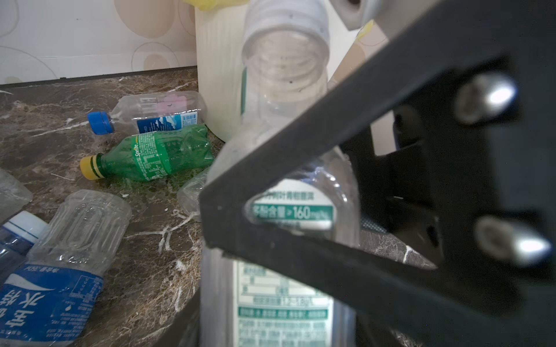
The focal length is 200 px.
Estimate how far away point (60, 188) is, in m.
0.25
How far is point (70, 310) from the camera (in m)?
0.16
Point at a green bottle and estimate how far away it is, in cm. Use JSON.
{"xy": [149, 156], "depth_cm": 25.7}
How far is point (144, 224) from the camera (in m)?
0.26
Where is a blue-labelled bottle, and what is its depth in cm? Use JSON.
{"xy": [49, 294], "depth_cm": 15.7}
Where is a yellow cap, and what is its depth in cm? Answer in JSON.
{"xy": [89, 169], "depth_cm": 25.1}
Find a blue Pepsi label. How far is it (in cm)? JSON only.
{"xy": [165, 123], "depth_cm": 31.4}
